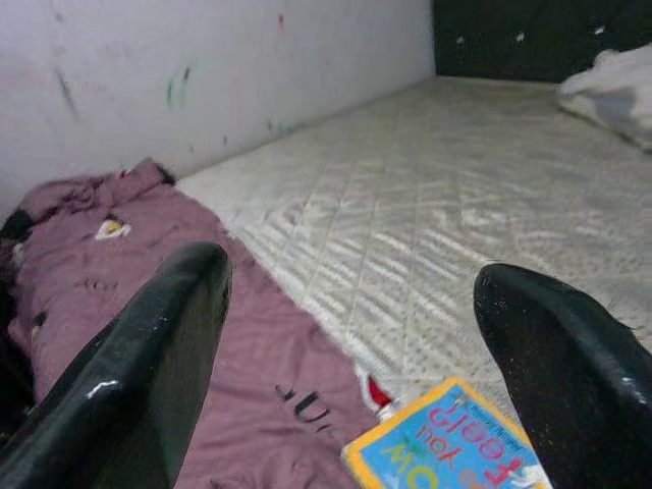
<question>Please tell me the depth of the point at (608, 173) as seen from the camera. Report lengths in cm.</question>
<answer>Around 90.1cm</answer>
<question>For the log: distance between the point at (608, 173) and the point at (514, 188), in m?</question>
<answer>Around 0.200m</answer>
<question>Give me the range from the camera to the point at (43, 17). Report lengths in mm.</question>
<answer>Around 1070mm</answer>
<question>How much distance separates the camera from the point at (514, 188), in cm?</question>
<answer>Around 92.1cm</answer>
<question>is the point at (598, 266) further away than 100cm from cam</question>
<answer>No</answer>
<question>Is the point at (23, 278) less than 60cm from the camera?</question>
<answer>No</answer>
